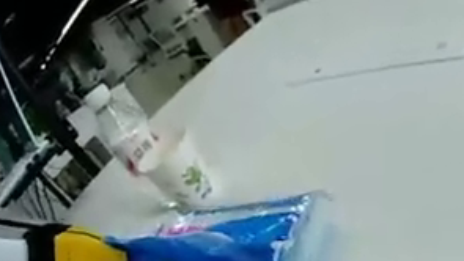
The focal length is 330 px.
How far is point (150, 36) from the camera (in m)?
5.234
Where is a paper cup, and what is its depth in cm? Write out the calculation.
Location: (173, 167)
Opposite edges: (157, 186), (202, 162)
Size in pixels = √((202 - 157)² + (186 - 162)²) = 51 px
Actual size ≈ 5.7 cm
Depth = focal length · actual size / size in pixels = 330 · 5.7 / 51 = 36.9 cm
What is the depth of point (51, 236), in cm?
16.5
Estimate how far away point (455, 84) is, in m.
0.319
